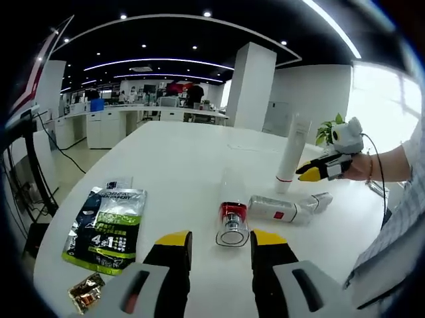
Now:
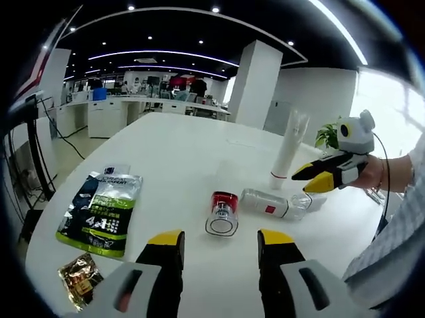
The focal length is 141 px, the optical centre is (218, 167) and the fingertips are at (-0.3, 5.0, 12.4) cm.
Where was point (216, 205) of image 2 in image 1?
[225, 216]
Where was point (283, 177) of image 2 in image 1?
[288, 181]
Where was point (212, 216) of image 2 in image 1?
[222, 229]
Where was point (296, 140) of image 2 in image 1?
[300, 143]
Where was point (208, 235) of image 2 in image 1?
[218, 247]
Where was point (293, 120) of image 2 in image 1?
[296, 123]
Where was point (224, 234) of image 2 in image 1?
[234, 245]
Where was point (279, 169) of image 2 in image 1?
[285, 173]
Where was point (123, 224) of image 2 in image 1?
[131, 242]
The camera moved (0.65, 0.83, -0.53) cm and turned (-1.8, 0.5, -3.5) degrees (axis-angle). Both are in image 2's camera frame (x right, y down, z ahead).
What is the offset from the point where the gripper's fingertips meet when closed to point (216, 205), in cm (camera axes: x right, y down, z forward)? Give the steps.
In image 1: (225, 216)
Lens distortion: small
With the camera's turn undone = (225, 216) rotated by (1.8, -0.5, 3.5) degrees = (221, 211)
Parallax in y = 211 - 205 = 6 px, too small to triangulate
Estimated depth ~ 17.8 cm
Right of the camera = (x - centre x) * depth / focal length = (216 - 218) * 17.8 / 141 = -0.3 cm
Down from the camera = (y - centre y) * depth / focal length = (205 - 167) * 17.8 / 141 = 4.8 cm
From the fingertips = (right, down, depth) - fingertips = (-0.3, 4.8, 17.8) - (-0.3, 5.0, 12.4) = (0.0, -0.2, 5.4) cm
Between the fingers? no
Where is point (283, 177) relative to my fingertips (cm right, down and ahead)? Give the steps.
In image 1: (288, 181)
Lens distortion: small
With the camera's turn undone = (288, 181) rotated by (1.8, -0.5, 3.5) degrees = (285, 181)
Parallax in y = 181 - 177 = 4 px, too small to triangulate
Estimated depth ~ 29.6 cm
Right of the camera ~ 14.7 cm
Down from the camera ~ 2.4 cm
From the fingertips = (right, down, depth) - fingertips = (14.7, 2.4, 29.6) - (-0.3, 5.0, 12.4) = (15.0, -2.6, 17.2) cm
Between the fingers? no
